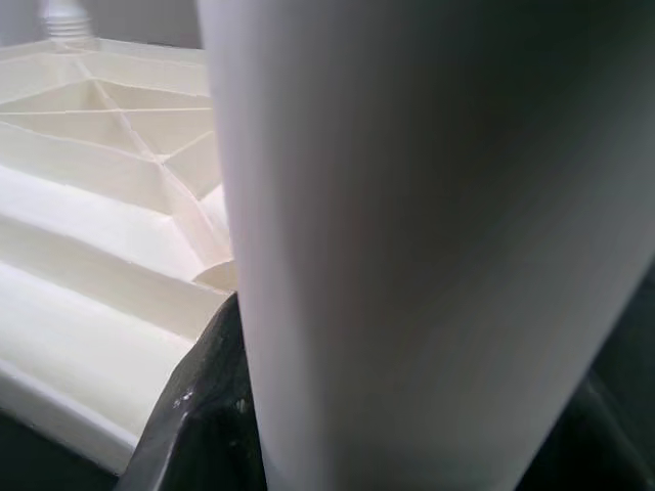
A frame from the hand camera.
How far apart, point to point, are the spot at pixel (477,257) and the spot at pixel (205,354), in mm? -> 44 millimetres
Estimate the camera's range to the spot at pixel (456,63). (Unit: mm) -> 37 millimetres
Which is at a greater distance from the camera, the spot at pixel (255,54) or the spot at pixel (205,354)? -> The spot at pixel (205,354)
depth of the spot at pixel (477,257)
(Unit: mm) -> 45 millimetres
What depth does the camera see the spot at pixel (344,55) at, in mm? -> 39 millimetres
